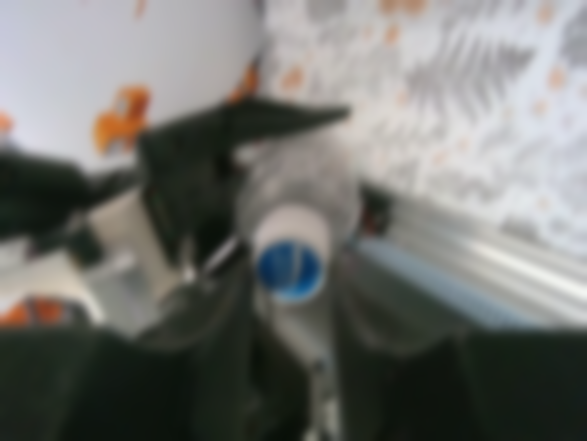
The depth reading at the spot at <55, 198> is 0.215 meters.
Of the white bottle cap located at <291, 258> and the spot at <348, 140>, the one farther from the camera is the spot at <348, 140>.
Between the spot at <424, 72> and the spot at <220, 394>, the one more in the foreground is the spot at <220, 394>.
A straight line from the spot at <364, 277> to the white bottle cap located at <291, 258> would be 0.553 meters long.
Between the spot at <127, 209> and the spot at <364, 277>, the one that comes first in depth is the spot at <127, 209>.
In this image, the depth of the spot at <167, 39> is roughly 0.682 meters.
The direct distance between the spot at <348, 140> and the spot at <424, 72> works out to 0.177 meters.
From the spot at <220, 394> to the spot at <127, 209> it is 0.138 meters.
